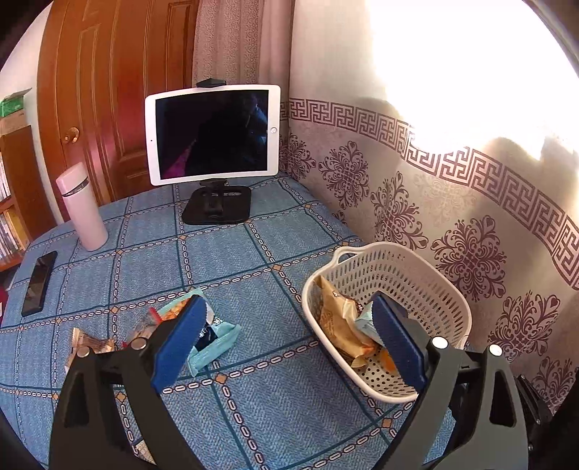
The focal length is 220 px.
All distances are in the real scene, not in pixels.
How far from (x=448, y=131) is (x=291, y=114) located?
13.27 inches

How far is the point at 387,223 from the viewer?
12.53 inches

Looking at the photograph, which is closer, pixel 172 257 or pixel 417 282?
pixel 417 282

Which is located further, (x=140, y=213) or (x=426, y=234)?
(x=140, y=213)

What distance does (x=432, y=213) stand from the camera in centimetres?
24.1

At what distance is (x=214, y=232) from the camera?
0.384 metres

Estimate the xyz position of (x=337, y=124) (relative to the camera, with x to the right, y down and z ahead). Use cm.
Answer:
(10.0, -22.3, 39.2)

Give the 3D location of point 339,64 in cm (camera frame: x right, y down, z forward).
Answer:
(9.5, -31.4, 30.8)

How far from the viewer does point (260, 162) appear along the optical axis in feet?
1.245

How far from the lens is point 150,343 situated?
0.214ft

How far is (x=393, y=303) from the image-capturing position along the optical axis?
9.6cm

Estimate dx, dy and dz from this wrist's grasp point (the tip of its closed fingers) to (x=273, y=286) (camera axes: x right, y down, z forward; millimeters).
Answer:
(-18, 32, 166)

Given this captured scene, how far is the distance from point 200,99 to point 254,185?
0.261 meters

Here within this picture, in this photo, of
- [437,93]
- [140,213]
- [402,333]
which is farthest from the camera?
[140,213]

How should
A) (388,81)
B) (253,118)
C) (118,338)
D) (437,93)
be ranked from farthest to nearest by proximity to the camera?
(253,118) → (388,81) → (118,338) → (437,93)

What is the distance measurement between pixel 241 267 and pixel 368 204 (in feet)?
0.816

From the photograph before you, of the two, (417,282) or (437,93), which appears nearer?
(437,93)

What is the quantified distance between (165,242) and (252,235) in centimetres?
15.7

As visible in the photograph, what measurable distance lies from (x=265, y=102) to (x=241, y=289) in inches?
11.90

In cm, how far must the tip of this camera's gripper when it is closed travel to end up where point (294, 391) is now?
13.5

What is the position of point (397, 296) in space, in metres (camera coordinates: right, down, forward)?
(0.149, 0.081, 0.268)

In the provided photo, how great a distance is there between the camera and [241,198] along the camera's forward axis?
47.0 cm

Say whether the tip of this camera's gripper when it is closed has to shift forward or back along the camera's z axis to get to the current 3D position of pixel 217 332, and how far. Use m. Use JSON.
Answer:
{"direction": "forward", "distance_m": 0.072}

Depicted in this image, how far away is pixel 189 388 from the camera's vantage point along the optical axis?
0.177 m

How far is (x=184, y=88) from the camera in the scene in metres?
0.689

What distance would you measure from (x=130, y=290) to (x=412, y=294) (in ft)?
1.299

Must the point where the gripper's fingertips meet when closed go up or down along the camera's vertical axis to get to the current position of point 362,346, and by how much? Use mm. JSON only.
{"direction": "down", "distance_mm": 59}
